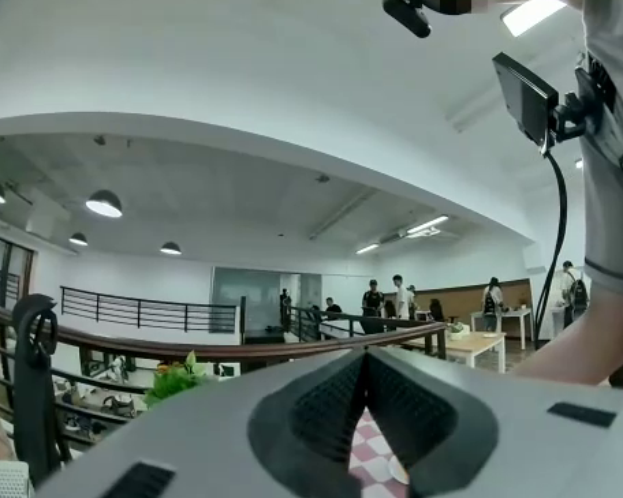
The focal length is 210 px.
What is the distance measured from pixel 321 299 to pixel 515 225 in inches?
195.39

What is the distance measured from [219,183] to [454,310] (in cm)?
609.5

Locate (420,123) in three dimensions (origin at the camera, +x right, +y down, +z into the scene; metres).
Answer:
(1.158, -1.439, 1.855)

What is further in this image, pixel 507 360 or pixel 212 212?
pixel 212 212

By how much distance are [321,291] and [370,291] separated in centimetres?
201.7

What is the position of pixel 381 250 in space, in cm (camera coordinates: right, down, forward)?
(224.2, 5.0, 629.6)

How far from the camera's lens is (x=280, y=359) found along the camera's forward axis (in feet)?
3.252

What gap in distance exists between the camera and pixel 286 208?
16.566 feet

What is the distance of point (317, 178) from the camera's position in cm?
287.8

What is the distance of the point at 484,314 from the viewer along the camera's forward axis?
3.107m

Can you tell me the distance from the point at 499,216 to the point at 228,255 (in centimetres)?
624.1

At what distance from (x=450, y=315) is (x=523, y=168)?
12.315 ft

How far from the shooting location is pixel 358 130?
148.1 centimetres

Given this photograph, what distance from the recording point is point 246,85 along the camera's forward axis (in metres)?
1.228

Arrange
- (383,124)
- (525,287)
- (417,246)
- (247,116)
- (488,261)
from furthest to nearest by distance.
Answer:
1. (417,246)
2. (488,261)
3. (525,287)
4. (383,124)
5. (247,116)

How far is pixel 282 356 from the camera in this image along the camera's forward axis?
991mm

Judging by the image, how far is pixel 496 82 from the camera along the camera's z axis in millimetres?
1398

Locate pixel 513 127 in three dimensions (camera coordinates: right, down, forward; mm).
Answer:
(2808, -1820, 1778)

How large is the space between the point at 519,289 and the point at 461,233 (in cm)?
198.4

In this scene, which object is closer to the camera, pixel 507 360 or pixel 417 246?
pixel 507 360

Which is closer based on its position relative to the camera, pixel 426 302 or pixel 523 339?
pixel 523 339

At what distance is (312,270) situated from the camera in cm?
630.2

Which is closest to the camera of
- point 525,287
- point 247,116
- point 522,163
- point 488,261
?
point 247,116
